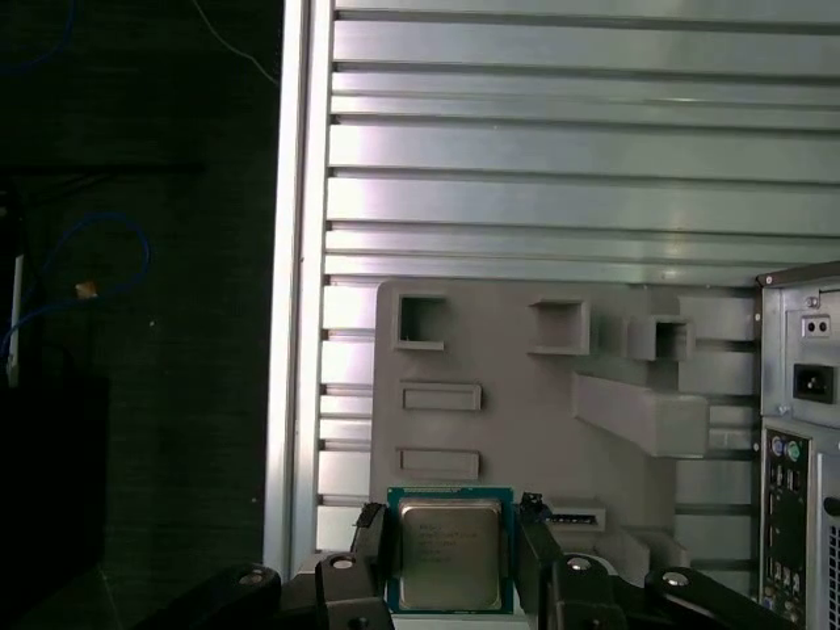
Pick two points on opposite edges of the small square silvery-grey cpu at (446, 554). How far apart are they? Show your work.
Actual size ~ 2.8 cm
Endpoints: (402, 554), (499, 554)
Size in the image = 499 - 402 = 97 px
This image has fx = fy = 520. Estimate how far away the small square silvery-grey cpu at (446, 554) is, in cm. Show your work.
Depth = focal length * actual size / size in the image = 520 * 2.8 / 97 = 15.0 cm
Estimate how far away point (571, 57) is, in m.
0.39
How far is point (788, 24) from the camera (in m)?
0.38
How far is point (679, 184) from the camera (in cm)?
38.4
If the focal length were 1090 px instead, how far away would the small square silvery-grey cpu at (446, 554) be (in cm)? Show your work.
Depth = focal length * actual size / size in the image = 1090 * 2.8 / 97 = 31.5 cm
